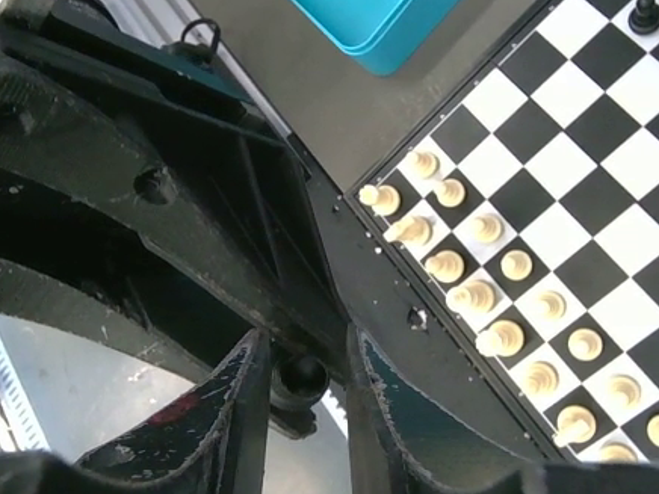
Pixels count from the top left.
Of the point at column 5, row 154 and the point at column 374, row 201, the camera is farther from the point at column 374, row 201.
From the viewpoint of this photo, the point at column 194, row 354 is 0.16 m away.
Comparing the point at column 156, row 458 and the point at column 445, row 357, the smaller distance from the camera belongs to the point at column 156, row 458.
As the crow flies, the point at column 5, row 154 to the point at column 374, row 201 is 0.37 m.
